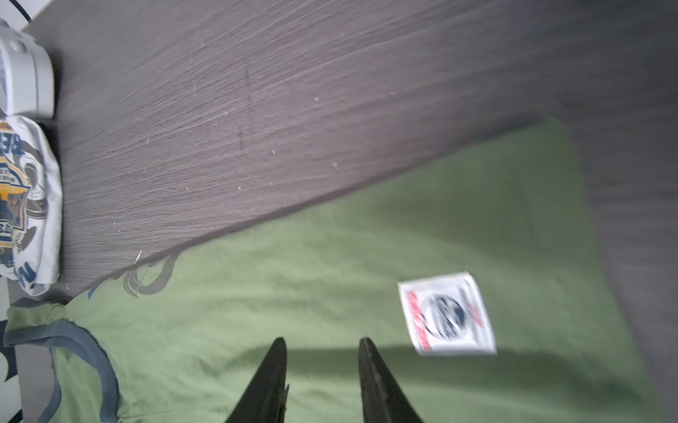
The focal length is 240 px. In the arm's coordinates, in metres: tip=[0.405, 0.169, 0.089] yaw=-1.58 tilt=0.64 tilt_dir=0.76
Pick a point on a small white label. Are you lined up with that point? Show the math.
Small white label: pixel (443, 307)
Going straight down, the gripper lands at: (373, 289)
Error right in the picture ≈ 0.042 m
Error up in the picture ≈ -0.005 m
Picture right, in the arm's axes = (cos(yaw), sin(yaw)) = (cos(-1.58), sin(-1.58)) = (-0.009, -1.000)
Picture up, in the arm's axes = (-sin(yaw), cos(yaw)) = (1.000, -0.009)
Move = error right · picture right + error up · picture up = 0.042 · (-0.009, -1.000) + (-0.005) · (1.000, -0.009) = (-0.005, -0.042) m
Goal = tip + move = (0.405, 0.169) + (-0.005, -0.042) = (0.400, 0.127) m
Length of the move = √((-0.005)² + (-0.042)²) = 0.042 m
Lined up (within 0.02 m)? 0.042 ≥ 0.02, so no
